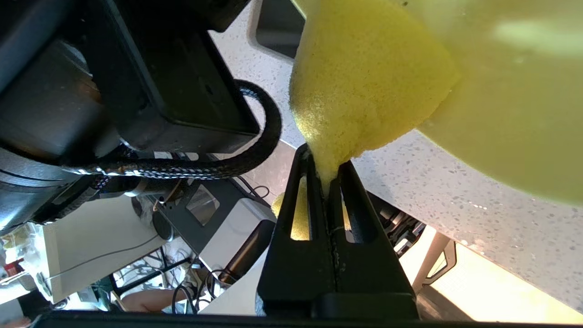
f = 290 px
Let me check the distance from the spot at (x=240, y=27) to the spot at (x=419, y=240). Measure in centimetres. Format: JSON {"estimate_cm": 88.0}
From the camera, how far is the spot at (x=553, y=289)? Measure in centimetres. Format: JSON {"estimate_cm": 27.2}
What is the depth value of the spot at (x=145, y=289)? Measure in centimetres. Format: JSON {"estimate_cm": 216.9}
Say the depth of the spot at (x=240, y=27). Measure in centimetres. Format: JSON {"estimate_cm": 38.6}
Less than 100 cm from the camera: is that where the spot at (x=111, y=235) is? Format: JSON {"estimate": false}
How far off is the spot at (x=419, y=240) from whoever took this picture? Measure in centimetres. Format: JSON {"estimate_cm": 97.4}
